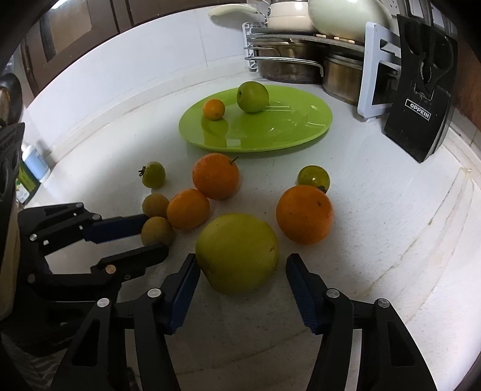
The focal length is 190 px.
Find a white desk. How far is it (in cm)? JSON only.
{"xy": [376, 210], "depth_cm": 14.0}
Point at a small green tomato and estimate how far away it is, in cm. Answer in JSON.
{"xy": [313, 178], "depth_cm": 14.3}
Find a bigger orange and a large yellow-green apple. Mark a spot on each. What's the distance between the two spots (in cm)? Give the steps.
Bigger orange: at (304, 214), depth ≈ 11.3 cm
Large yellow-green apple: at (237, 253), depth ≈ 9.0 cm
Offset in the image plane ≈ 4.5 cm
Depth offset = 11.3 - 9.0 = 2.3 cm
Distance = sqrt(offset in the image plane^2 + depth offset^2) = sqrt(4.5^2 + 2.3^2) = 5.1 cm
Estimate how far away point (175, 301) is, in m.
0.073
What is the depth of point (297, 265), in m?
0.100
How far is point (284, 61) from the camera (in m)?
0.293
